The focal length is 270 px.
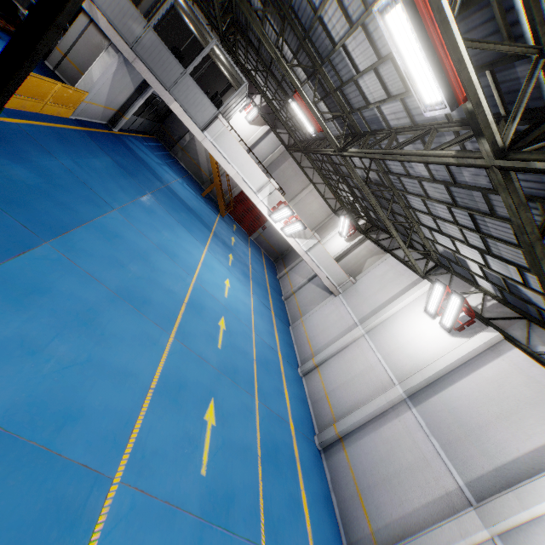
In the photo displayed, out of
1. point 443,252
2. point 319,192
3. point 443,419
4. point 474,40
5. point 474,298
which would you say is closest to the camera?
point 474,40

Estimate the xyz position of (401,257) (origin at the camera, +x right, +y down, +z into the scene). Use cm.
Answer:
(758, -88, 1602)

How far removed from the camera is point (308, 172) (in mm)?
25828

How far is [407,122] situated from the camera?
766 centimetres

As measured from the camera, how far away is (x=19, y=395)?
4430mm

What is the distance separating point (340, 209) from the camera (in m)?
27.0

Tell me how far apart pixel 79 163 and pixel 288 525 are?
14.0m

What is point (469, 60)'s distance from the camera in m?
3.54

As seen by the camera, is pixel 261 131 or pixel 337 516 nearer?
pixel 337 516

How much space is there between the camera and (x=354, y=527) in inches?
337

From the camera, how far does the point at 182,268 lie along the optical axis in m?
11.8

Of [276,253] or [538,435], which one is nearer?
[538,435]

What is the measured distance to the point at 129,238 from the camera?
9.96 meters

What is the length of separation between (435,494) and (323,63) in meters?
14.0

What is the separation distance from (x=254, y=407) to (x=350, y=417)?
4226mm

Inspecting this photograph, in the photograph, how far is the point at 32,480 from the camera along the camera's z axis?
12.9 ft

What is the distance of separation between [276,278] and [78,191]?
58.5 feet

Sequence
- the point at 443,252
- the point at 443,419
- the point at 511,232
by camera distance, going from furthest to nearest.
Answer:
1. the point at 443,252
2. the point at 443,419
3. the point at 511,232

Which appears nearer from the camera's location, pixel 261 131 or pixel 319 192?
pixel 261 131

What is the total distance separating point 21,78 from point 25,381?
24.1 ft

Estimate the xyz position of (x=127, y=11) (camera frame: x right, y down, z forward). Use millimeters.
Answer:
(-5873, -10558, 11023)

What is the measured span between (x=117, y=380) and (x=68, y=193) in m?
6.55

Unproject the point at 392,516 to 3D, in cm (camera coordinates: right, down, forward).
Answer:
(357, 728, 813)
